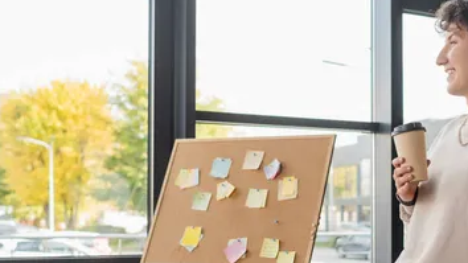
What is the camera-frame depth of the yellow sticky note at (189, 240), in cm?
259.2
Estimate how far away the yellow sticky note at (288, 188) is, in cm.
255.5
